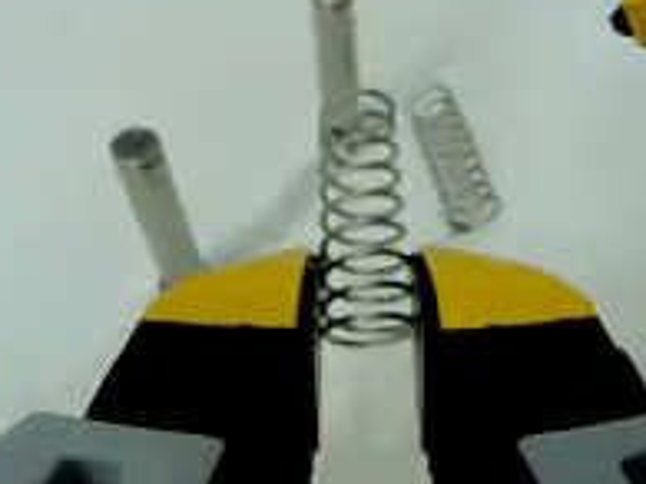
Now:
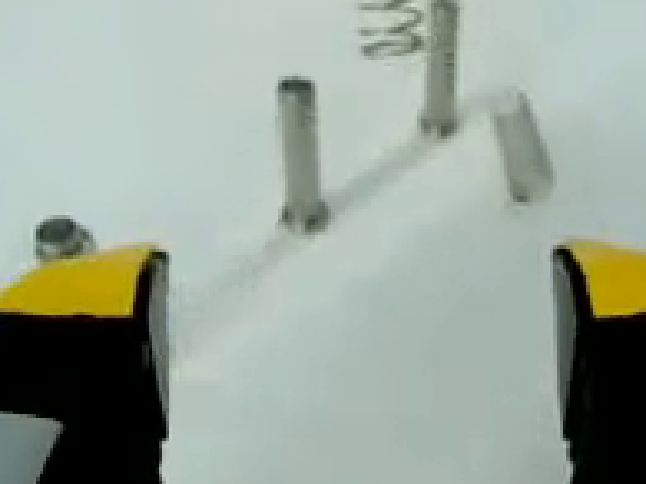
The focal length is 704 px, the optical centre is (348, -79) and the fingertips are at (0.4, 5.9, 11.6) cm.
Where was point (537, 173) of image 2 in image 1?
[478, 194]
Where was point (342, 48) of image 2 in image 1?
[228, 54]
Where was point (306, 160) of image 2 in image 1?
[171, 225]
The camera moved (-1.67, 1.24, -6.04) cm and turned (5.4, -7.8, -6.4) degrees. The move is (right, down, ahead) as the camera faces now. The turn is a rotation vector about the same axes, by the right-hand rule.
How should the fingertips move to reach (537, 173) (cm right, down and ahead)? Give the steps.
Match in image 1: (478, 194)
Lens distortion: large, but it has little effect on this depth
Corrected for the turn = (478, 194) rotated by (-5.4, 7.8, 6.4) degrees = (550, 304)
Disparity in y = 304 - 173 = 131 px
Pixels from centre = 304 - (-79) = 383 px
Depth = (focal length · move down - pixels from centre · move ahead) / disparity = (704 · 1.24 - 383 · (-6.04)) / 131 = (872.96 - (-2313.32)) / 131 = 3186.28 / 131 = 24.3 cm
Right of the camera ≈ 7.0 cm
Down from the camera ≈ 9.4 cm
From the fingertips = (right, down, depth) - fingertips = (7.0, 9.4, 24.3) - (0.4, 5.9, 11.6) = (6.6, 3.5, 12.7) cm
Between the fingers? no
